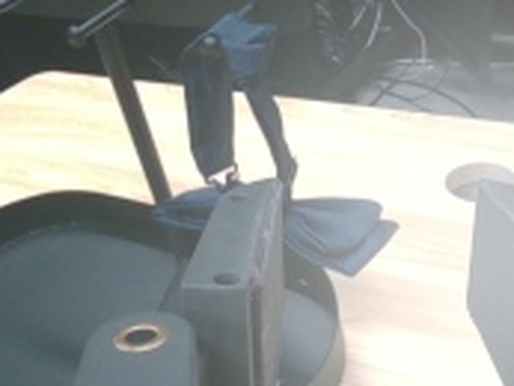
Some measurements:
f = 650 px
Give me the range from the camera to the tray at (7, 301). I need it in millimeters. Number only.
437
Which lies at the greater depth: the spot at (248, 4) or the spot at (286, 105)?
spot at (286, 105)
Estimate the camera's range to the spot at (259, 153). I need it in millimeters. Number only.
534
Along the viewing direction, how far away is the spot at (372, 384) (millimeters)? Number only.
320
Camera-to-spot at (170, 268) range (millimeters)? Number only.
427
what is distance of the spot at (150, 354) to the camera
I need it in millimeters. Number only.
68
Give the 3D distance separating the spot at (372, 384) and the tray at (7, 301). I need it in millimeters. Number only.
250
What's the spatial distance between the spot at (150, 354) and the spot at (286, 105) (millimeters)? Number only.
537
